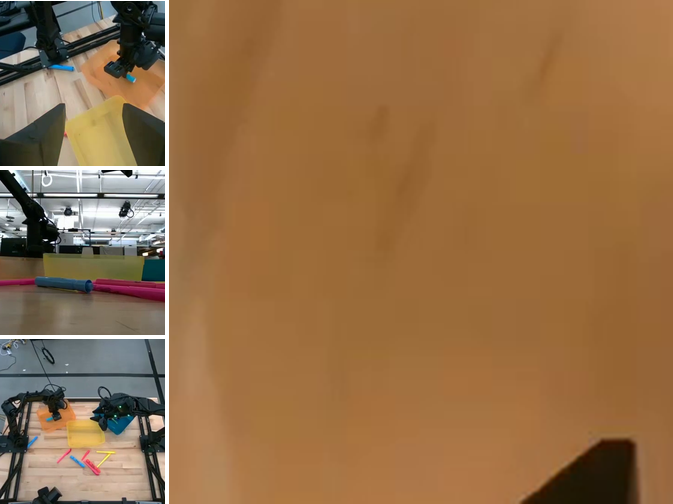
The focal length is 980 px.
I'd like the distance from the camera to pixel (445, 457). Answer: 0.116 m
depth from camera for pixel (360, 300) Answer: 0.113 m
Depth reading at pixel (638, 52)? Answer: 0.101 m
